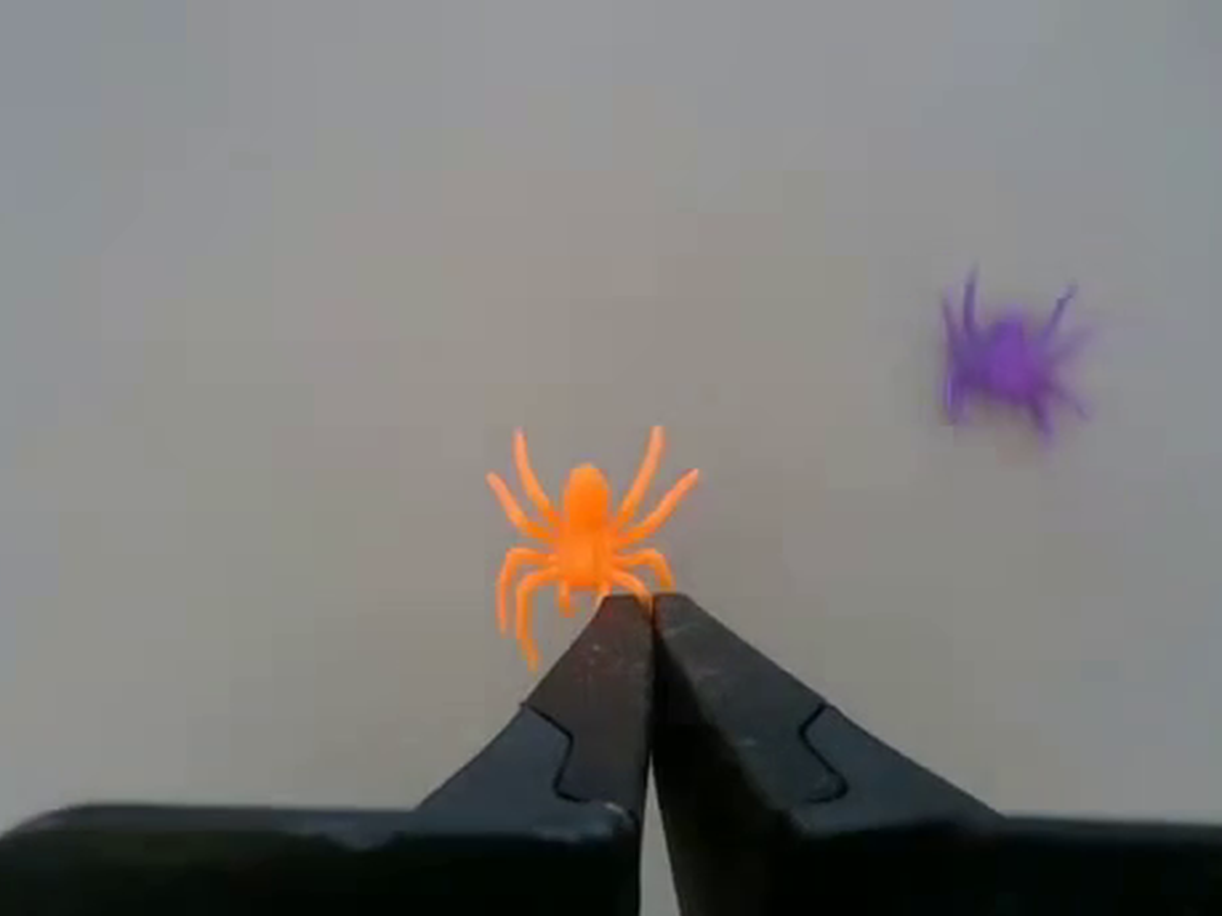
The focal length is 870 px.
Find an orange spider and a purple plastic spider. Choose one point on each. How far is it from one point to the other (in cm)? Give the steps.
Orange spider: at (584, 533), depth ≈ 14.4 cm
Purple plastic spider: at (1010, 355), depth ≈ 15.1 cm
Gap across the image ≈ 8.2 cm
Depth gap = 15.1 - 14.4 = 0.7 cm
Distance = √(gap across the image² + depth gap²) = √(8.2² + 0.7²) = 8.2 cm
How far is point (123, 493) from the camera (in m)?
0.152
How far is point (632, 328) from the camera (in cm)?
15.6
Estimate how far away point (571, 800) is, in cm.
5.9
